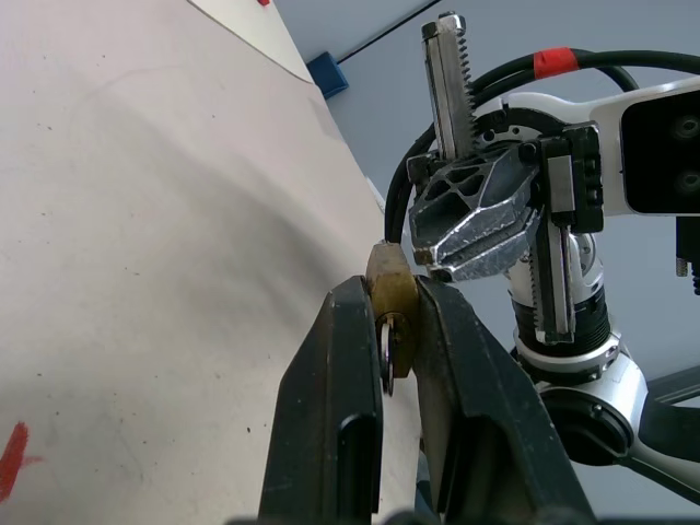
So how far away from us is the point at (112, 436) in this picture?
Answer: It's about 11.8 centimetres away.
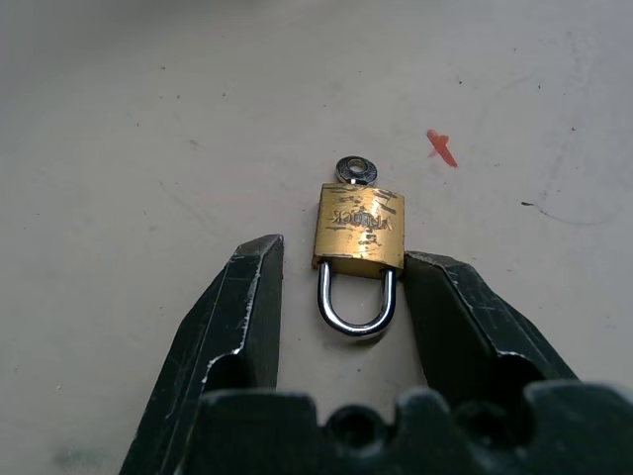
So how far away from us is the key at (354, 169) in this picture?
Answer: It's about 12.2 centimetres away.
